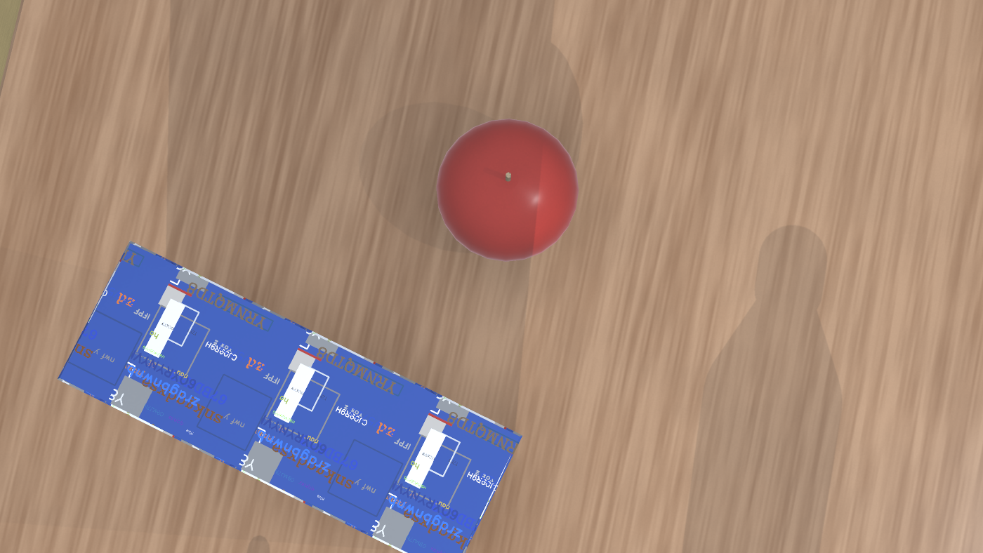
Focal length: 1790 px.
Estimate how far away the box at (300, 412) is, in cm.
66.2
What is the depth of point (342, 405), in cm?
65.9
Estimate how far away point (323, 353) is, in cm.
66.2
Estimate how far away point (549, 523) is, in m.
0.872
